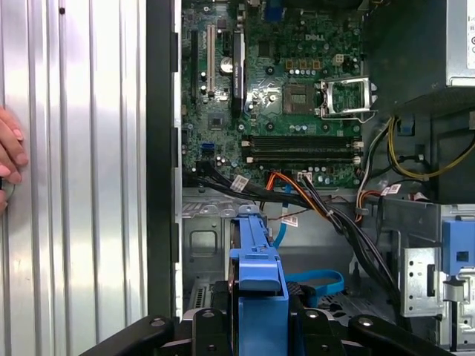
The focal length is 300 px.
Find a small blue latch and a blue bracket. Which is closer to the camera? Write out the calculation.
Small blue latch: pixel (457, 233), depth ≈ 24.9 cm
Blue bracket: pixel (263, 307), depth ≈ 12.3 cm
Compare the depths: 12.3 < 24.9
Answer: blue bracket
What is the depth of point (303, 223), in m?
0.417
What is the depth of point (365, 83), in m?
0.379
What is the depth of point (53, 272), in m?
0.396
